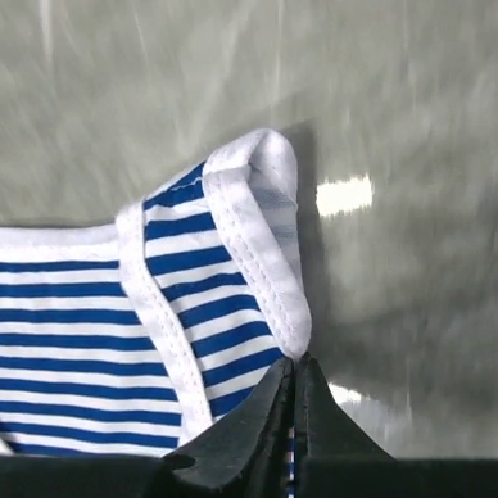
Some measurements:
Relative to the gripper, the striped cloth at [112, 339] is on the left.
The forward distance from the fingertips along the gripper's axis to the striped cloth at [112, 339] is 0.7 inches.
